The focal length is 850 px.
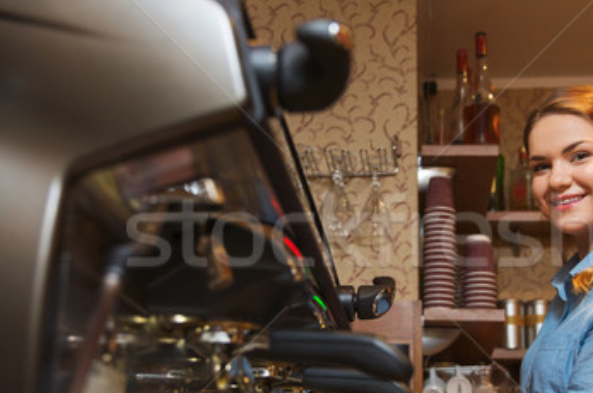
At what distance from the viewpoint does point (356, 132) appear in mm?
2442

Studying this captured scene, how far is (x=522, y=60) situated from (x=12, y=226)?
299 cm

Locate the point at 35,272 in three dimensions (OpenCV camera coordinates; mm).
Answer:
(-123, 36, 410)

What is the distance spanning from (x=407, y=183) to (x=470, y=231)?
2.17ft

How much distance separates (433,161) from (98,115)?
6.65 feet

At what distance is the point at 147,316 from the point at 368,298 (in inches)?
25.8

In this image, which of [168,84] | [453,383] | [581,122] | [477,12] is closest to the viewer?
[168,84]

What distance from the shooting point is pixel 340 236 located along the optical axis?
7.70ft

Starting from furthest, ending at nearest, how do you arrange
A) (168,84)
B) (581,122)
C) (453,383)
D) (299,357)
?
(453,383) > (581,122) > (299,357) > (168,84)

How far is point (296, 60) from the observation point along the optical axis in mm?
424

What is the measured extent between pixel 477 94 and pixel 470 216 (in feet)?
1.74

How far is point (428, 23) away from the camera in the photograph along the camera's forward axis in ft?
9.59

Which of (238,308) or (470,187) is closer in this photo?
(238,308)

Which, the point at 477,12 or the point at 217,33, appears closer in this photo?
the point at 217,33

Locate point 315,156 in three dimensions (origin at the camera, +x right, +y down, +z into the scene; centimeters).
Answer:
(5, -11, 243)

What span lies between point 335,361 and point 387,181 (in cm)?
189

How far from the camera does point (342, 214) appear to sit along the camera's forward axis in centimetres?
234

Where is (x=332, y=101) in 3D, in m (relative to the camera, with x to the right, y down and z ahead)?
(0.02, -0.05, 0.44)

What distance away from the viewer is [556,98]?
132cm

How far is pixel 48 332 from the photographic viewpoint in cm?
41

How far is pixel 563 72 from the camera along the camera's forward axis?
3.28 meters

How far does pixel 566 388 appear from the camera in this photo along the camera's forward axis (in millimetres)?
1133

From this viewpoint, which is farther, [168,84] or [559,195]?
[559,195]
